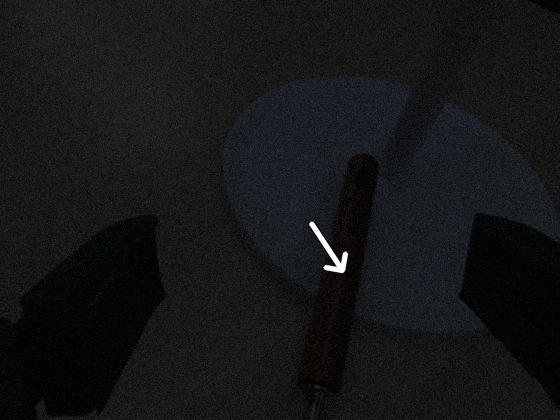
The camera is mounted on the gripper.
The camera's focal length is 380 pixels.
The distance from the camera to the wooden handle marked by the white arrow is 17 centimetres.
